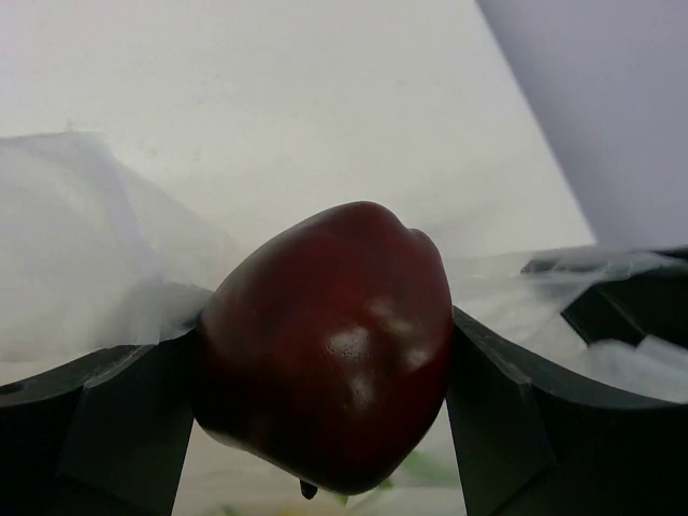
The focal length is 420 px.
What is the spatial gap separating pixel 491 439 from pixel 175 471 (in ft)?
0.28

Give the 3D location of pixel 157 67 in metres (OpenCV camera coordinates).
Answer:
(-0.178, -0.193, 0.406)

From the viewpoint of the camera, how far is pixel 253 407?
99 mm

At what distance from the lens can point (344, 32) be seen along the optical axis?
0.55 meters

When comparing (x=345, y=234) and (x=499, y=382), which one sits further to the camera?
(x=345, y=234)

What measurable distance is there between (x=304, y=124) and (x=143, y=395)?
41.6cm

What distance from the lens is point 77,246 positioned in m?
0.29

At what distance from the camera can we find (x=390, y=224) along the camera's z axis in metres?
0.12

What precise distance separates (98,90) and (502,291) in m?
0.48

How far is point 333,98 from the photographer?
19.75 inches

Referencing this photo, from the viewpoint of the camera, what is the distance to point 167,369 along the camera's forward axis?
11.1cm

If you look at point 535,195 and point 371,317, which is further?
point 535,195

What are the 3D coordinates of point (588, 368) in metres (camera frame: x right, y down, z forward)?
(0.134, 0.056, 0.224)

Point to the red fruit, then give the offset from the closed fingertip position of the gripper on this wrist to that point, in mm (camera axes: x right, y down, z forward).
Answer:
(327,343), offset (3, 1, -53)

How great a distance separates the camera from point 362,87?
0.53 metres

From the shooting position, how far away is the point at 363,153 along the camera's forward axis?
1.624 ft

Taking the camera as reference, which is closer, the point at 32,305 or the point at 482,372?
the point at 482,372

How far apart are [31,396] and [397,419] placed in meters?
0.07
